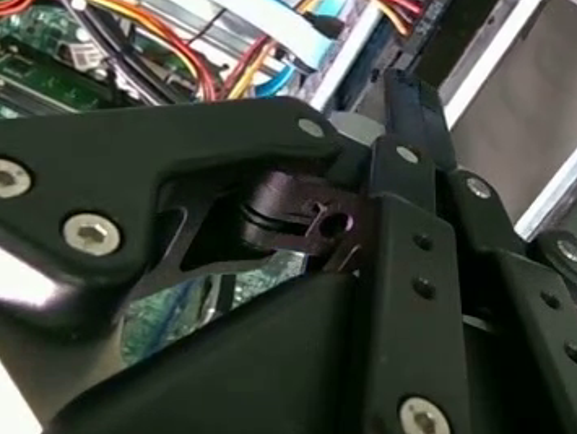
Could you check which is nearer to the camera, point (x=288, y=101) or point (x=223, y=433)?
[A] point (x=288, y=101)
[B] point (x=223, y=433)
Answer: [B]
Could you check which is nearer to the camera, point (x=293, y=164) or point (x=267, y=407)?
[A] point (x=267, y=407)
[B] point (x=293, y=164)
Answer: [A]
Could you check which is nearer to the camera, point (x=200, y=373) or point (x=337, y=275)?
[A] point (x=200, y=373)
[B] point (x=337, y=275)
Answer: [A]
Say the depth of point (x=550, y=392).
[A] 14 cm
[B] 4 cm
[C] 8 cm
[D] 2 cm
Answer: [C]
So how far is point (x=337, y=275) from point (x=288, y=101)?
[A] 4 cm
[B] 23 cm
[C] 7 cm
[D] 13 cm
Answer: [A]
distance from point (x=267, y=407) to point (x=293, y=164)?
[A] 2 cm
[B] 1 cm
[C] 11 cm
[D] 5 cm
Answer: [D]
